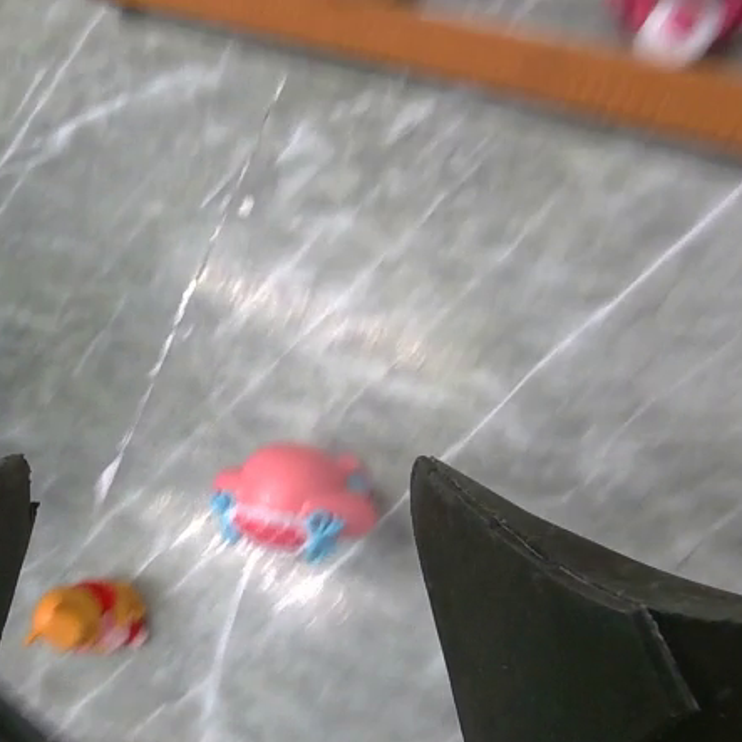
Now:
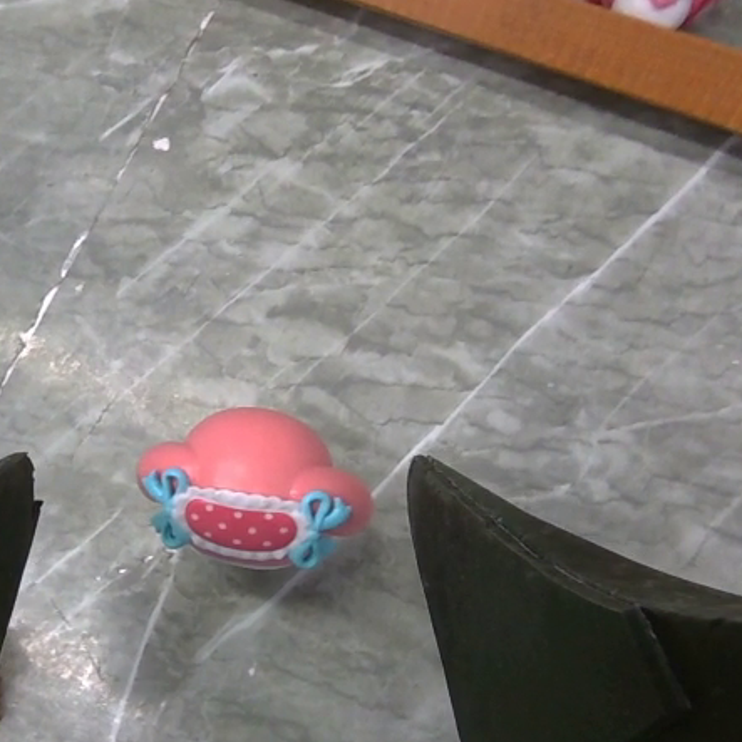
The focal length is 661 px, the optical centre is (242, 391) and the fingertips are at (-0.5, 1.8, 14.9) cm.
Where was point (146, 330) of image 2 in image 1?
[236, 364]
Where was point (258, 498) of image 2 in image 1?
[279, 514]
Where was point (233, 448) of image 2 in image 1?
[266, 476]
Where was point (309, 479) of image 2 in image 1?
[314, 502]
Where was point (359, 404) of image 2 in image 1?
[398, 420]
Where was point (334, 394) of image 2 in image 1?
[378, 413]
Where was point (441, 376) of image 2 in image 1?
[467, 395]
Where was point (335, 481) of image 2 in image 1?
[336, 501]
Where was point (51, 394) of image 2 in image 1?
[173, 414]
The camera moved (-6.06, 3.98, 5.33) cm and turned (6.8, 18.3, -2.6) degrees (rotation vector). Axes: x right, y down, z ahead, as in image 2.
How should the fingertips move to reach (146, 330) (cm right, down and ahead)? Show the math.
Same point in image 1: (236, 364)
Lens distortion: small
With the camera's turn undone = (236, 364) rotated by (-6.8, -18.3, 2.6) degrees = (16, 439)
Parallax in x = 16 - 146 = -130 px
Pixels from centre = 16 - 242 = -226 px
Depth = (focal length × move right - pixels from centre × move ahead) / parallax = (661 × (-6.06) - (-226) × 5.33) / (-130) = (-4005.66 - (-1204.58)) / (-130) = -2801.08 / (-130) = 21.5 cm
Right of the camera = (x - centre x) × depth / focal length = (146 - 242) × 21.5 / 661 = -3.1 cm
Down from the camera = (y - centre y) × depth / focal length = (330 - 391) × 21.5 / 661 = -2.0 cm
Offset = (right, down, depth) - fingertips = (-3.1, -2.0, 21.5) - (-0.5, 1.8, 14.9) = (-2.6, -3.8, 6.6) cm
Between the fingers? no
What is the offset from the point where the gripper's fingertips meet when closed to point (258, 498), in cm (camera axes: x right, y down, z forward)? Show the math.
Same point in image 1: (279, 514)
Lens distortion: small
With the camera's turn undone = (279, 514) rotated by (-6.8, -18.3, 2.6) degrees = (53, 601)
Parallax in x = 53 - 258 = -205 px
Pixels from centre = 53 - 242 = -189 px
Depth = (focal length × move right - pixels from centre × move ahead) / parallax = (661 × (-6.06) - (-189) × 5.33) / (-205) = (-4005.66 - (-1007.37)) / (-205) = -2998.29 / (-205) = 14.6 cm
Right of the camera = (x - centre x) × depth / focal length = (258 - 242) × 14.6 / 661 = 0.4 cm
Down from the camera = (y - centre y) × depth / focal length = (498 - 391) × 14.6 / 661 = 2.4 cm
Offset = (right, down, depth) - fingertips = (0.4, 2.4, 14.6) - (-0.5, 1.8, 14.9) = (0.9, 0.6, -0.3) cm
Between the fingers? yes
